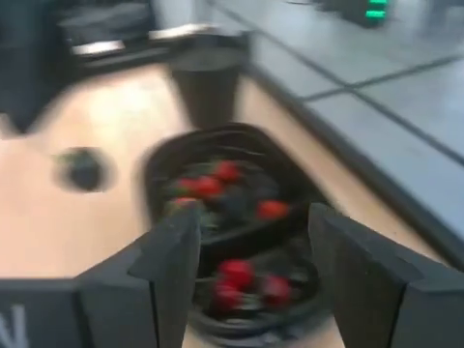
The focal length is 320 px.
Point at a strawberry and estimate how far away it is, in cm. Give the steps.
Pixel: (236, 269)
Edges: (224, 261), (253, 282)
Apparent span = sqrt((253 - 224)^2 + (282 - 261)^2) = 36 px
Real span ≈ 2.9 cm
Depth = focal length * real span / apparent span = 320 * 2.9 / 36 = 25.8 cm
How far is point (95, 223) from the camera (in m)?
0.339
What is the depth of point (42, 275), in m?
0.296
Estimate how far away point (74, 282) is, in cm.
3.4
